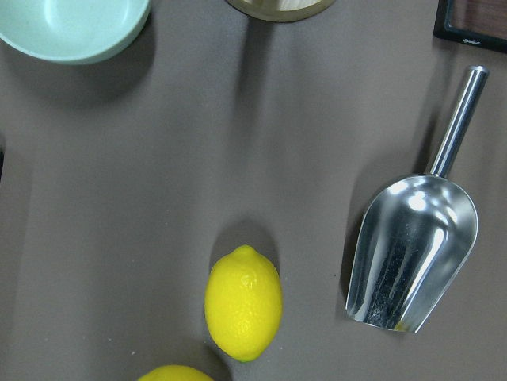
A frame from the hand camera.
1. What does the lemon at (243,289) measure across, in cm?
6.2 cm
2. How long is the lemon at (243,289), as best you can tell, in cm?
9.0 cm
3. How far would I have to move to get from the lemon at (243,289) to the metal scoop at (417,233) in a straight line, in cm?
16.0 cm
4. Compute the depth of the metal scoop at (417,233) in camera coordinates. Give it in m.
0.319 m
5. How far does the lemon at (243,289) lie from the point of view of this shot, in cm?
27.8 cm
